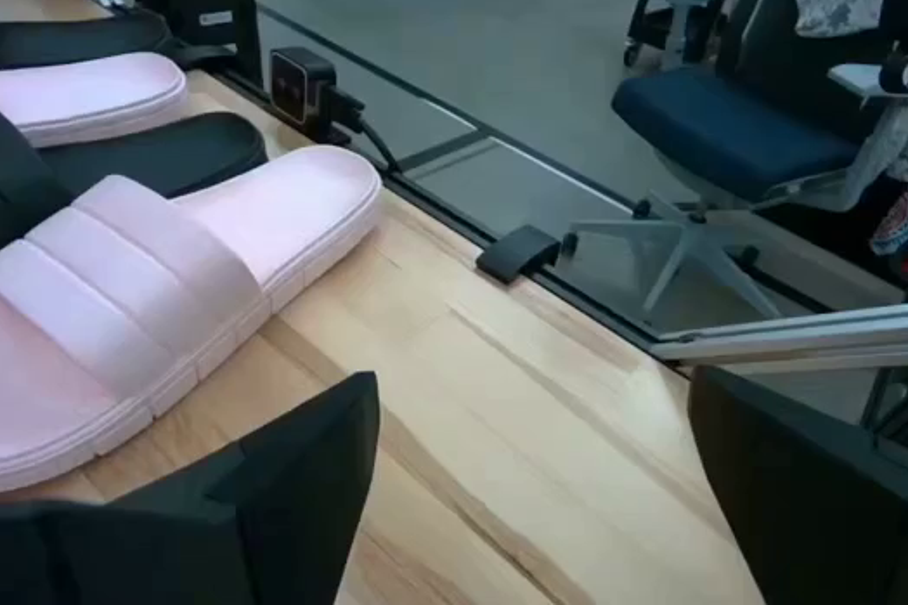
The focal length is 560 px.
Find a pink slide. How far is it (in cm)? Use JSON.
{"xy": [144, 281], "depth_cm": 22.8}
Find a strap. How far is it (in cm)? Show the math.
Pixel: (122, 203)
Edges: (98, 184), (251, 306)
Size in the image = sqrt((251 - 98)^2 + (306 - 184)^2) = 196 px
Real size ≈ 8.9 cm
Distance from the camera = focal length * real size / size in the image = 560 * 8.9 / 196 = 25.4 cm
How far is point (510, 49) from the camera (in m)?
3.26
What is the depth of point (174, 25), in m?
0.73
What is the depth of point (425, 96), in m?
2.65
